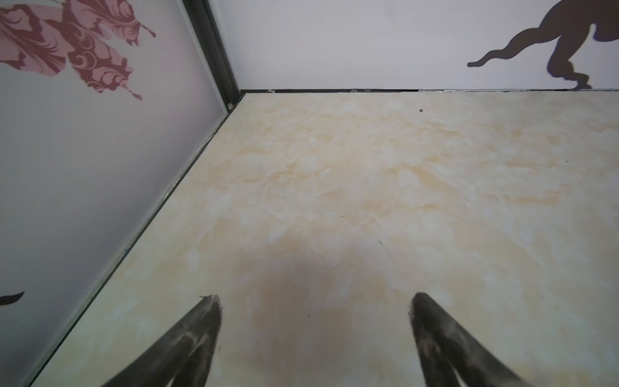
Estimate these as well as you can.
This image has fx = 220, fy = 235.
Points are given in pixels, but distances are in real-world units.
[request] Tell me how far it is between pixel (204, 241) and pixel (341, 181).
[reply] 16.6 centimeters
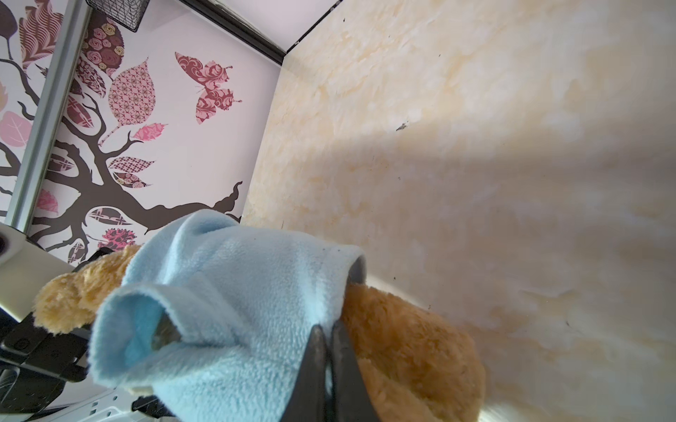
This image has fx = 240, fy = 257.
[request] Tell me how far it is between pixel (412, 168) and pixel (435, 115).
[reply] 5.5 centimeters
